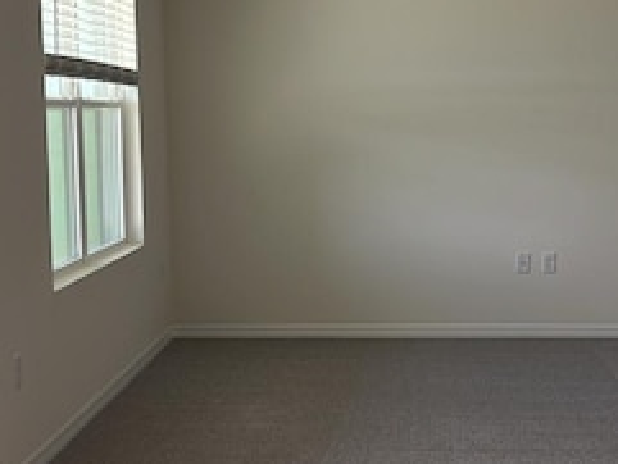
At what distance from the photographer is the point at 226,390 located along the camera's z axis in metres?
5.67

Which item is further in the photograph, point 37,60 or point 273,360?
point 273,360

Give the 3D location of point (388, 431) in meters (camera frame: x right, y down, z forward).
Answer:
(0.32, 0.80, 4.91)

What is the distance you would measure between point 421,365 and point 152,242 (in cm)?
154

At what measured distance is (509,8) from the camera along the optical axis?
6736 mm

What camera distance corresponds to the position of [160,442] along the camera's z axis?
15.8 ft

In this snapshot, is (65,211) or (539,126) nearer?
(65,211)

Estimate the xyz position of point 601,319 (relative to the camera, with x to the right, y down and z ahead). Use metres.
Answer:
(1.64, 0.49, 6.89)

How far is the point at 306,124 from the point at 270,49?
1.48ft

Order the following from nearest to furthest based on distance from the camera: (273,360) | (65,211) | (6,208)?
(6,208)
(65,211)
(273,360)

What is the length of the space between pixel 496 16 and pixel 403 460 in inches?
121

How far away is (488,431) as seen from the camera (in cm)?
490

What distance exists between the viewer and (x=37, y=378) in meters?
4.49

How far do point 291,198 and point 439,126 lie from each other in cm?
92

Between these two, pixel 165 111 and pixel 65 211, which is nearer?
pixel 65 211

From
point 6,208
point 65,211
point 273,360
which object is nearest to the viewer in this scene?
point 6,208

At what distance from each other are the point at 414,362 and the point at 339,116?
149 cm

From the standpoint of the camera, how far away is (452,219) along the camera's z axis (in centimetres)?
690

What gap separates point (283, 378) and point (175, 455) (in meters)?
1.37

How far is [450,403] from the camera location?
17.6ft

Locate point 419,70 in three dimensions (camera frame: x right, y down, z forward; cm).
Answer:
(61, -88, 682)

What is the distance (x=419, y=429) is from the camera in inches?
195

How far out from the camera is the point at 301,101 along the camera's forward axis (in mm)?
6887
